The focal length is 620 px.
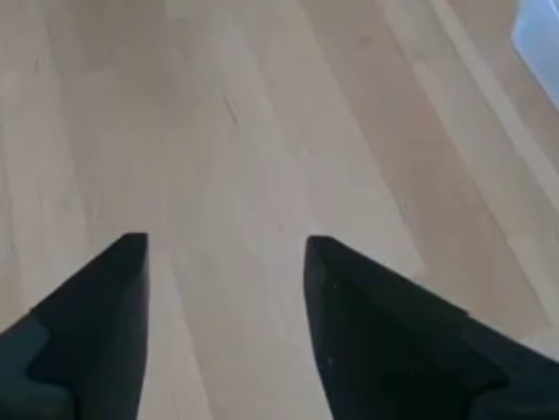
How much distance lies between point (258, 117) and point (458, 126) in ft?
0.411

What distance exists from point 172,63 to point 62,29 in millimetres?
98

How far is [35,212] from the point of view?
39.2 centimetres

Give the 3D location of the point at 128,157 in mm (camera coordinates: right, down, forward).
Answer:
(-102, -35, 408)

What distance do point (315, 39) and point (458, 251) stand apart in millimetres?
173

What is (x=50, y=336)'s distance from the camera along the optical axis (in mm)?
67

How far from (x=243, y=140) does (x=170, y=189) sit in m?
0.058

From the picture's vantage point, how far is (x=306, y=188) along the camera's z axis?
39.9cm

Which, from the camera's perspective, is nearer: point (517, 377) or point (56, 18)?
point (517, 377)

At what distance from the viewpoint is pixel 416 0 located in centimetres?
45.5

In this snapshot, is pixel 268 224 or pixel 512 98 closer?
pixel 268 224

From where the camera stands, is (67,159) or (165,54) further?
(165,54)

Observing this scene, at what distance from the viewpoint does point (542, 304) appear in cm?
37.0

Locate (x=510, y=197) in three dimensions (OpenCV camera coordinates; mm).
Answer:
(132, -8, 395)

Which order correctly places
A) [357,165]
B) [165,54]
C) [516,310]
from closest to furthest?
[516,310], [357,165], [165,54]

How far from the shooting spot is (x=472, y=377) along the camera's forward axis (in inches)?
2.65

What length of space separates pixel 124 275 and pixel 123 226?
0.311 m

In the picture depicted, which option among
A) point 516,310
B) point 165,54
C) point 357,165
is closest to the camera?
point 516,310

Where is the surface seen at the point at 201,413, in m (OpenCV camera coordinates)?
(-0.044, 0.111, 0.345)

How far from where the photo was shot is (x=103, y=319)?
7.3cm

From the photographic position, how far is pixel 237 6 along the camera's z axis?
45.7cm

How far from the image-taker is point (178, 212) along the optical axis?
0.392 metres

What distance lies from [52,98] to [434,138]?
261 mm
